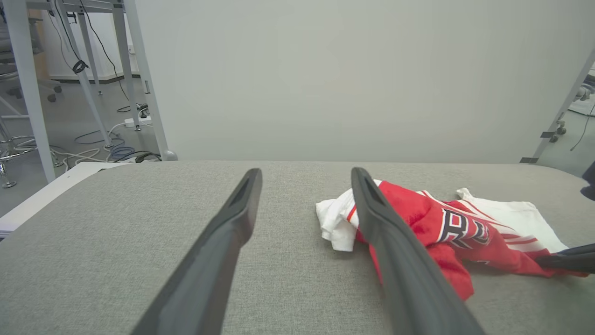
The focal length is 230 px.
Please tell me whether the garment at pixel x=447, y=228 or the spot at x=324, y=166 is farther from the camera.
The spot at x=324, y=166.
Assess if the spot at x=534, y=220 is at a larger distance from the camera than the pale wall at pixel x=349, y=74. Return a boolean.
False
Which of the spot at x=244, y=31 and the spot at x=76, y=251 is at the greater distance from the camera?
The spot at x=244, y=31.
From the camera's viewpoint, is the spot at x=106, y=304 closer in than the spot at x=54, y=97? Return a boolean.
True
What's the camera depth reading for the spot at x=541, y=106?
63.1 cm.
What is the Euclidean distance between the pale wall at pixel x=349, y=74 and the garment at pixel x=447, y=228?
49.2 cm.
